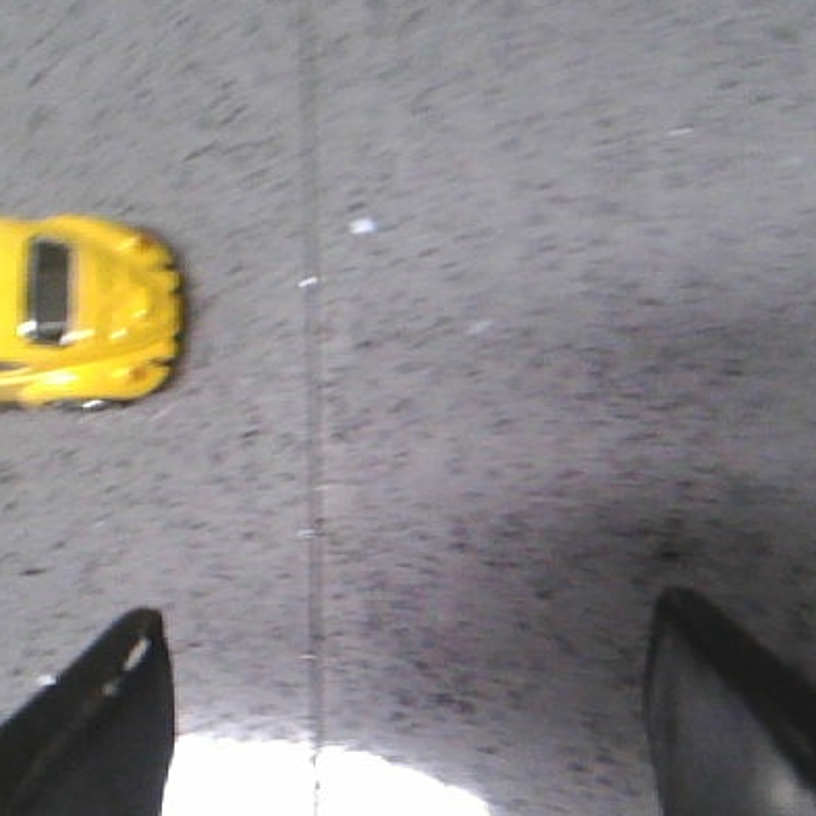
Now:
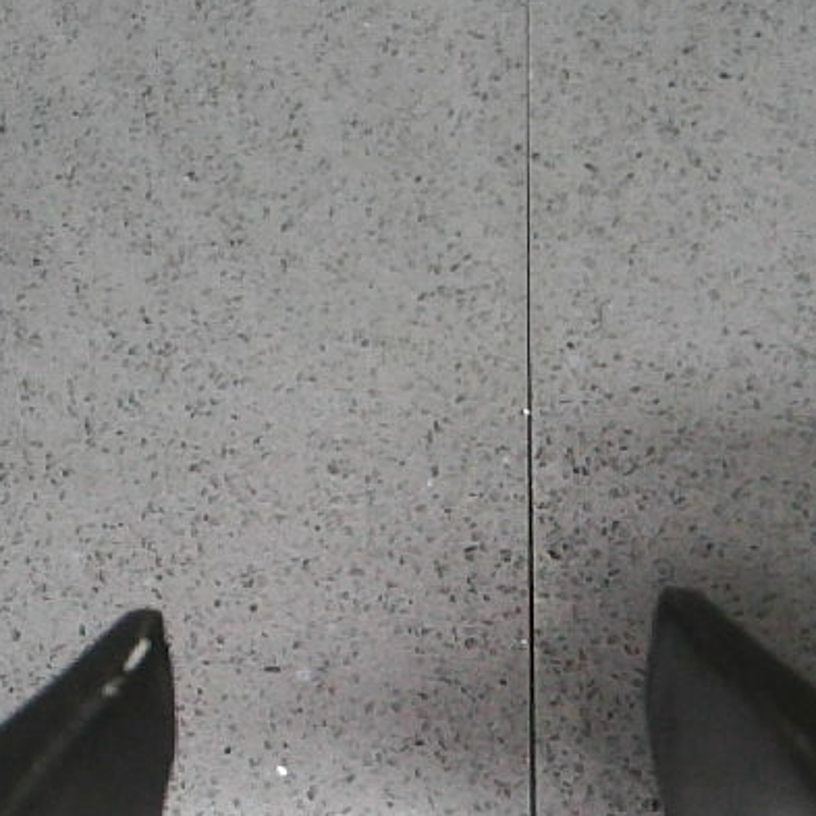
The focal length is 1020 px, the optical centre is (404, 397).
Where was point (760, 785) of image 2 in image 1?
on the gripper
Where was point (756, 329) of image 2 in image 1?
[551, 181]
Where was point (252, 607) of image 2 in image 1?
[0, 510]
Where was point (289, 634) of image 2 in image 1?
[41, 538]
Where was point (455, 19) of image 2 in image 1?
out of view
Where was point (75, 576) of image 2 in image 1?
out of view
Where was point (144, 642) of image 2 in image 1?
on the gripper
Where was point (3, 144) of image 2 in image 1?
out of view
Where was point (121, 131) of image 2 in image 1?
out of view
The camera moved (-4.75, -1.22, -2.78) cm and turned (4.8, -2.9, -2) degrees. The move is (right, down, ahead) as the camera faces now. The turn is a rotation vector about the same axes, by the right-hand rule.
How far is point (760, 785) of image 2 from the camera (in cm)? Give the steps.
Same point in image 1: it moves with the camera, so can't triangulate
Estimated depth ≈ 8.4 cm
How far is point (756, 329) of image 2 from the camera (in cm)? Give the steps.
Same point in image 1: (551, 181)
Lens distortion: small
Corrected for the turn = (551, 181) rotated by (-4.8, 2.9, 2) degrees = (608, 274)
Shift in x = 608 - 756 = -148 px
Pixels from centre = 608 - 404 = 204 px
Depth = (focal length × move right - pixels from centre × move ahead) / shift = (1020 × (-4.75) - 204 × (-2.78)) / (-148) = (-4845 - (-567.12)) / (-148) = -4277.88 / (-148) = 28.9 cm
